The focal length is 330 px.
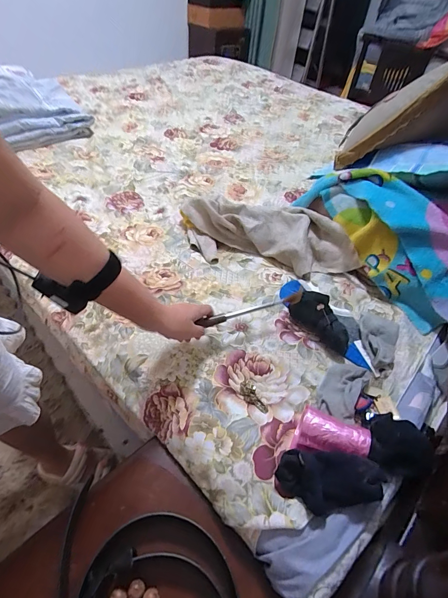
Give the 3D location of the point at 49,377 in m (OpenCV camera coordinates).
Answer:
(-0.542, 0.245, 1.015)

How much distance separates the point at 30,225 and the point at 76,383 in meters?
0.888

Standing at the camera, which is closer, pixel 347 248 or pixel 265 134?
pixel 347 248

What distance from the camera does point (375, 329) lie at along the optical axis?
591 mm

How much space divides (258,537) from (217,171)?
93.1 centimetres

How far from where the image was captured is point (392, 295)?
2.144 feet

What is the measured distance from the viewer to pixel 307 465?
40.0 cm

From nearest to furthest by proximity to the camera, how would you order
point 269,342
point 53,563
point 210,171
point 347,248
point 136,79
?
point 53,563 < point 269,342 < point 347,248 < point 210,171 < point 136,79

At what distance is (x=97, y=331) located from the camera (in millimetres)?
611

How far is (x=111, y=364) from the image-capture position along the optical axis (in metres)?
0.571

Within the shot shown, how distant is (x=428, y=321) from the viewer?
62.1 cm

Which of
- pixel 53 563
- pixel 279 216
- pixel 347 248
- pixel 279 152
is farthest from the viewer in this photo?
pixel 279 152

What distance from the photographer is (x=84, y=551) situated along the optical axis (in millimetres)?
408

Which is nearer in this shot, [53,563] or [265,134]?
[53,563]

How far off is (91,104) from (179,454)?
4.395ft

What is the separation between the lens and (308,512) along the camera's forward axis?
39.3cm

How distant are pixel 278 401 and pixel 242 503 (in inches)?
5.88

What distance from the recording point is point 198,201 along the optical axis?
75.6 centimetres

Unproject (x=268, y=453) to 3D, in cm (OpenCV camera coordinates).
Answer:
(6.1, 21.0, 44.5)

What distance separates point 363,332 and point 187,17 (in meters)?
2.630

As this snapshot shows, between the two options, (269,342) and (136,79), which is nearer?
(269,342)

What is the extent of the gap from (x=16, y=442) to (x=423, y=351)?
33.37 inches

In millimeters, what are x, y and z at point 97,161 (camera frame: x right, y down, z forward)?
(-390, -422, 1001)
